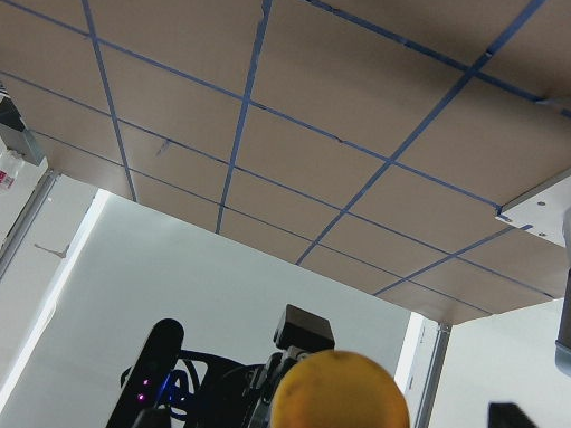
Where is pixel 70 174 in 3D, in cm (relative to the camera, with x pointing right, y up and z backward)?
(-55.3, 10.1, -134.3)

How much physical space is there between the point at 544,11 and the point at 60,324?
88.91 inches

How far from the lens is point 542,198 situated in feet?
2.366

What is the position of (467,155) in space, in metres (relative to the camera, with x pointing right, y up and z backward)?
(0.252, 0.080, -0.719)

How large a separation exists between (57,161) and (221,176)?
0.487 meters

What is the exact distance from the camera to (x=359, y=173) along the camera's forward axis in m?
0.865

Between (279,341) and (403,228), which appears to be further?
(403,228)

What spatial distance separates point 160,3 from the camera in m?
0.645

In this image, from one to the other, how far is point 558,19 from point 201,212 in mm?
959

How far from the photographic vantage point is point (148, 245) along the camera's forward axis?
92.73 inches

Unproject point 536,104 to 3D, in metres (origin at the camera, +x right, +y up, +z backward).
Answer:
(0.283, 0.123, -0.587)

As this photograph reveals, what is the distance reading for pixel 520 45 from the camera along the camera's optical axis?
522 millimetres

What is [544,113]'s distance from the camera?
23.43 inches

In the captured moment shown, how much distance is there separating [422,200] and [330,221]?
259mm

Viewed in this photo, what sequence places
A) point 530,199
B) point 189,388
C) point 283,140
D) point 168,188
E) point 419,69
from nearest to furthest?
1. point 189,388
2. point 419,69
3. point 530,199
4. point 283,140
5. point 168,188

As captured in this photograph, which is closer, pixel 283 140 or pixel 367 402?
pixel 367 402

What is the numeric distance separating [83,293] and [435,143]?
1975 millimetres

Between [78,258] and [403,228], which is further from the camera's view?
[78,258]

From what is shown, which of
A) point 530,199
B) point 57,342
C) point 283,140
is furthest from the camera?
point 57,342

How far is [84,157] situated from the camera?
1.197 m

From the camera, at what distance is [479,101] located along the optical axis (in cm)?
61.4

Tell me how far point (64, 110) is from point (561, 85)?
85.0 centimetres

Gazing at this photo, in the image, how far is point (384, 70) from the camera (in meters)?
0.621
